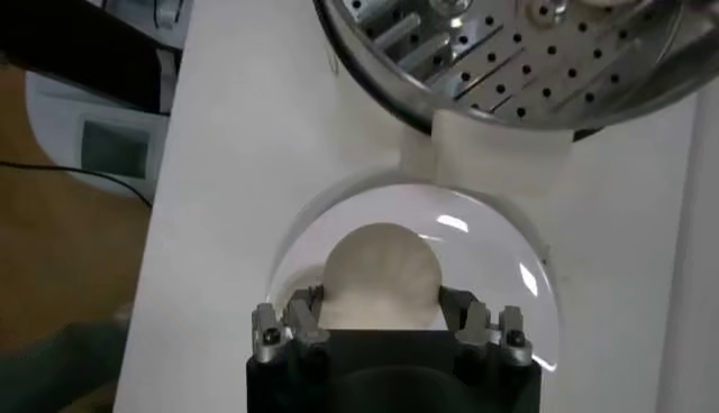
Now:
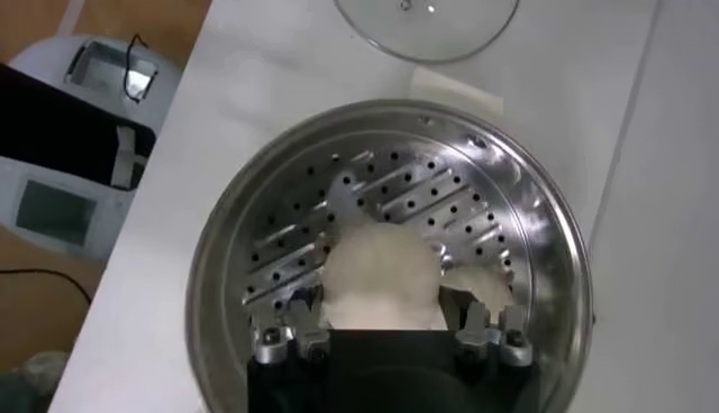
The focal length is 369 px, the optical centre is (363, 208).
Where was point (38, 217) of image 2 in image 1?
[99, 155]
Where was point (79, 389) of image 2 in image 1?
[172, 209]
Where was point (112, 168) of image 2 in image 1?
[159, 94]
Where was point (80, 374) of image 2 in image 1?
[170, 193]
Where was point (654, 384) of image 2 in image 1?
out of view
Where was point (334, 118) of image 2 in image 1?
out of view
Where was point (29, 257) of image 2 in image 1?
[98, 214]
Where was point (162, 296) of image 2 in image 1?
[239, 103]
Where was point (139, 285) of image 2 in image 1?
[214, 95]
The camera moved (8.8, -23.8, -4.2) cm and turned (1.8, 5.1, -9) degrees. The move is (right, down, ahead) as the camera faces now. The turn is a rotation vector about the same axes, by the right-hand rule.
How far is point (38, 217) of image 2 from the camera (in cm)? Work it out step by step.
Same point in image 1: (99, 155)
Lens distortion: small
Without the rotation = (99, 155) rotated by (-1.8, -5.1, 9) degrees = (60, 118)
Parallax in y = 118 − 217 = -99 px
Pixels from centre = 118 − 208 = -90 px
Depth = (focal length × move down − pixels from centre × move ahead) ÷ parallax = (369 × (-23.8) − (-90) × (-4.2)) ÷ (-99) = (-8782.2 − 378) ÷ (-99) = -9160.2 ÷ (-99) = 92.5 cm
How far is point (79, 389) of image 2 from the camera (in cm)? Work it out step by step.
Same point in image 1: (172, 209)
Lens distortion: small
Without the rotation = (172, 209) rotated by (-1.8, -5.1, 9) degrees = (130, 187)
Parallax in y = 187 − 389 = -202 px
Pixels from centre = 187 − 208 = -21 px
Depth = (focal length × move down − pixels from centre × move ahead) ÷ parallax = (369 × (-23.8) − (-21) × (-4.2)) ÷ (-202) = (-8782.2 − 88.2) ÷ (-202) = -8870.4 ÷ (-202) = 43.9 cm
